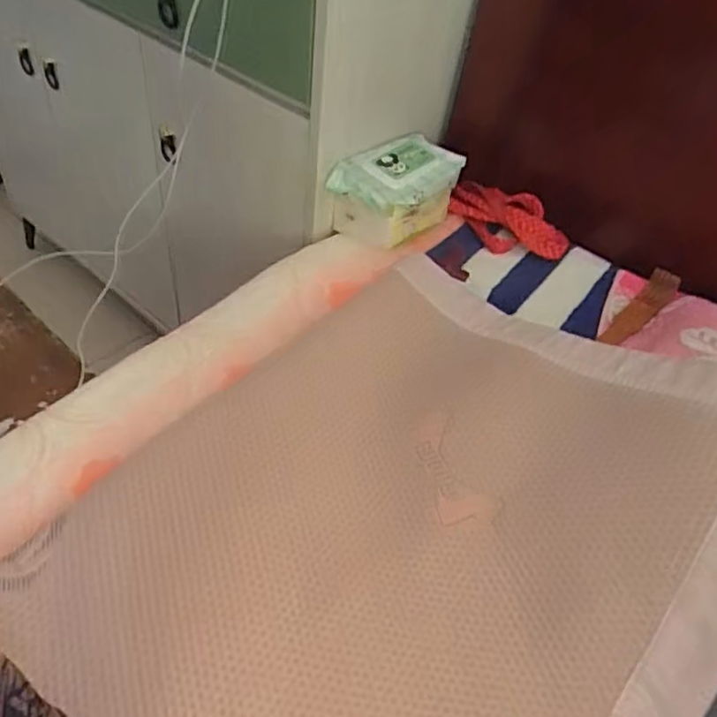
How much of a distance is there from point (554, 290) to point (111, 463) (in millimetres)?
512

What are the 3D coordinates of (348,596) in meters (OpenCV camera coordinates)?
(-0.008, 0.180, 0.461)

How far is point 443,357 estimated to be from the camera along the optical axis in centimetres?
58.7

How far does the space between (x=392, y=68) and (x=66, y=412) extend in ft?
1.909

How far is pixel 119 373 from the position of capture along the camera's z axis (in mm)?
595

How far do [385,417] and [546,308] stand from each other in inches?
10.32

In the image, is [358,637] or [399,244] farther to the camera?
[399,244]

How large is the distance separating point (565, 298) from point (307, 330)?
0.311 metres

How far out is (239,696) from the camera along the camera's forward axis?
0.412 meters

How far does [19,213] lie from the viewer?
4.954 feet

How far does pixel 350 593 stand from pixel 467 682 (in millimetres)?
102

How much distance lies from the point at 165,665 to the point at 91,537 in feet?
0.365

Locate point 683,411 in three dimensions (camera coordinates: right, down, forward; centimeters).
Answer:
(26.4, 4.4, 49.6)

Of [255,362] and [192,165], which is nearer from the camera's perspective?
[255,362]

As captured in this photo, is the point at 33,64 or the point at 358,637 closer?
the point at 358,637

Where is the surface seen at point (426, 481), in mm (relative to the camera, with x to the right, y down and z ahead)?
(58, 106, 523)

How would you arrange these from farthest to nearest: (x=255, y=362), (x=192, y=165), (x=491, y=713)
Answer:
(x=192, y=165) → (x=255, y=362) → (x=491, y=713)

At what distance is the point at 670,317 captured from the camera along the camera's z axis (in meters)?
0.657

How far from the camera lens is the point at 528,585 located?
1.520 feet

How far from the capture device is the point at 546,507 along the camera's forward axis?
0.496 m

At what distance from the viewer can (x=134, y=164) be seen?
1276 millimetres

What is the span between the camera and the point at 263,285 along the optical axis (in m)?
0.687

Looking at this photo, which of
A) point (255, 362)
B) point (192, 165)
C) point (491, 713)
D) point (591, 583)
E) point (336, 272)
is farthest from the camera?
point (192, 165)
